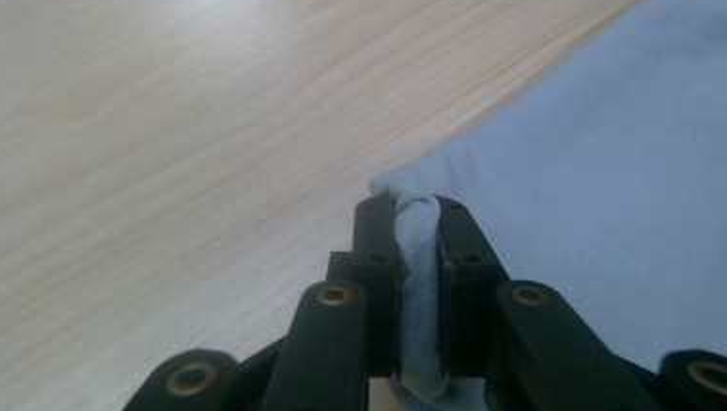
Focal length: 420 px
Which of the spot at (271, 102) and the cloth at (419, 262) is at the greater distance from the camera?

The spot at (271, 102)

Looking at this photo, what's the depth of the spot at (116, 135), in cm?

16.7 cm

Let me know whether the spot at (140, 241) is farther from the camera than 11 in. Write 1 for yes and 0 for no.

0

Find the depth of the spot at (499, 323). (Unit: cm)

7.1 cm

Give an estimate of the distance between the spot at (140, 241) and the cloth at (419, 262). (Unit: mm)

108 mm

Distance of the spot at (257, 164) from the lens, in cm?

16.6 cm

